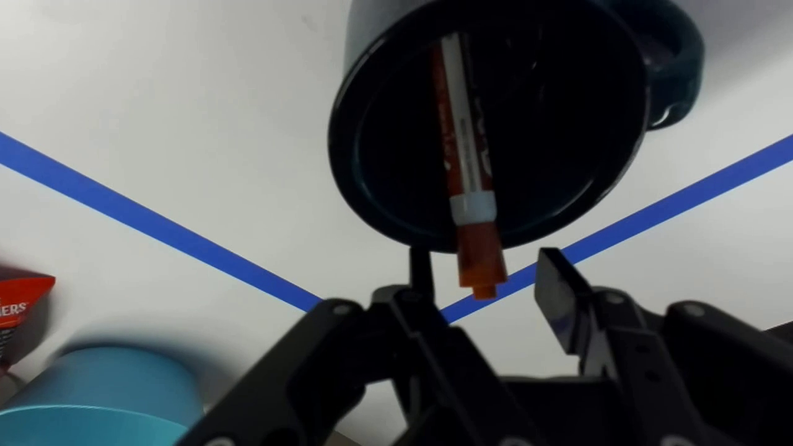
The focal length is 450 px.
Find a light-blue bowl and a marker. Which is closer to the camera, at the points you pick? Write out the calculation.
Light-blue bowl: at (117, 377), depth ~ 36.7 cm
Marker: at (473, 166), depth ~ 17.1 cm
Comparison: 17.1 < 36.7
Closer to the camera: marker
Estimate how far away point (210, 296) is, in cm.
36.0
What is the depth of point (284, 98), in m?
0.24
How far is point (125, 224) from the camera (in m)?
0.30
